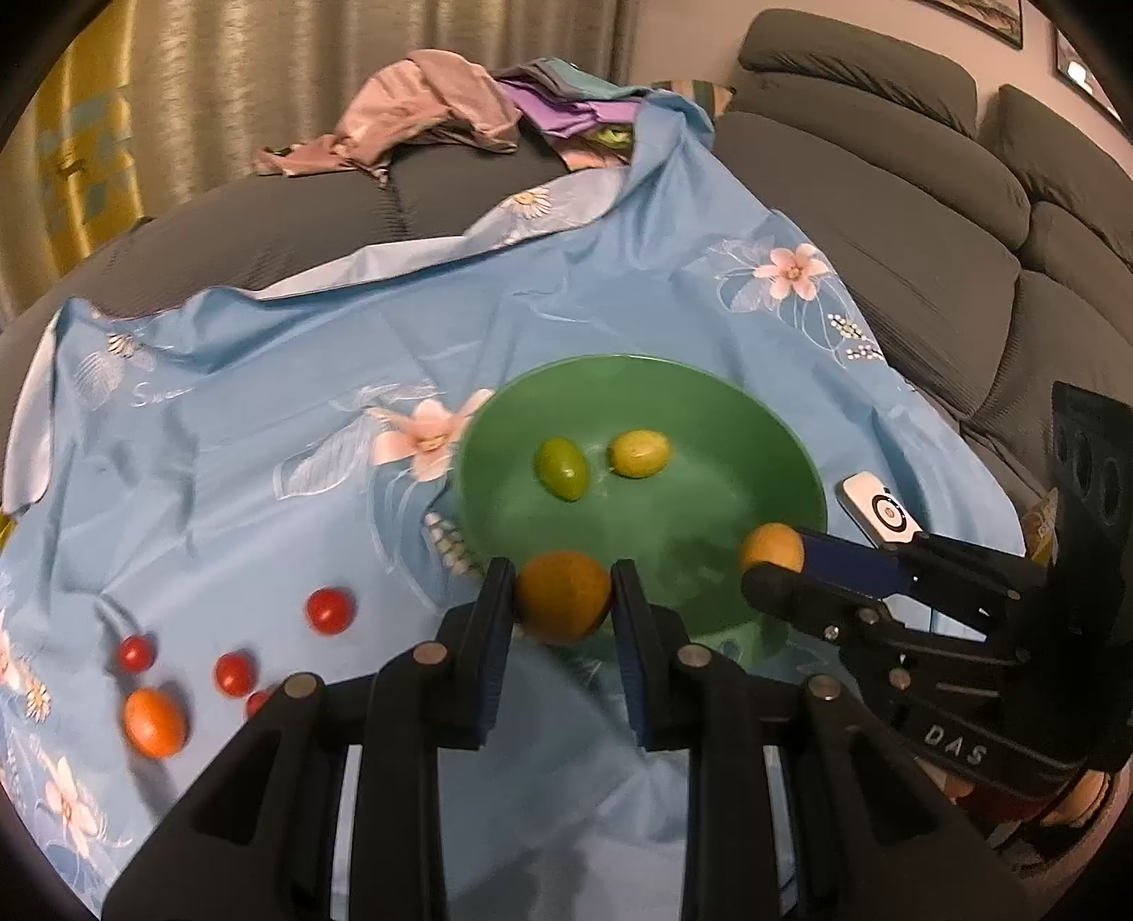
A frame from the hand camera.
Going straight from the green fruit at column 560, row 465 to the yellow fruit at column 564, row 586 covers 186 mm.
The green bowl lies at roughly 295 mm from the camera.
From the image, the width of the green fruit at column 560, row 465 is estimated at 43 mm.
